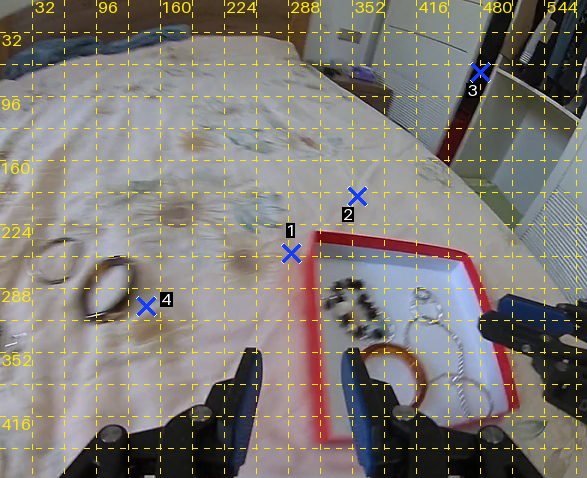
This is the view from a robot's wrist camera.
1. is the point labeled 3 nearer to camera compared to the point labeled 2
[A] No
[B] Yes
[A]
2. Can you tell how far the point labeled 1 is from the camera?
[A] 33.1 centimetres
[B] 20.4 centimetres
[A]
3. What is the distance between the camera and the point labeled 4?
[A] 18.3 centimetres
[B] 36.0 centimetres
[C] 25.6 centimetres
[C]
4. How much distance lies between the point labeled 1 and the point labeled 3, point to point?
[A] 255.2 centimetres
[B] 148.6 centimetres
[B]
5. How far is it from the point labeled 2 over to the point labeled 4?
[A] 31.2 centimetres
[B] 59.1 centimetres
[A]
